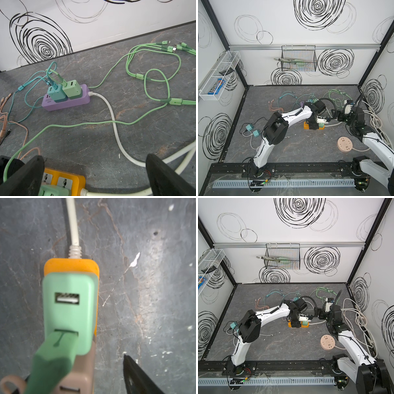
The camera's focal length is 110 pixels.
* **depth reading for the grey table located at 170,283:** 5 inches
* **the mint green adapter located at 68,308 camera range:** 2 inches
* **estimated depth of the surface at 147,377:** 3 inches
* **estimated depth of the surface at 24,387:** 2 inches
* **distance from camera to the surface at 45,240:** 5 inches
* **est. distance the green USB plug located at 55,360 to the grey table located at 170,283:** 5 inches
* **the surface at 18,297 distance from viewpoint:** 5 inches
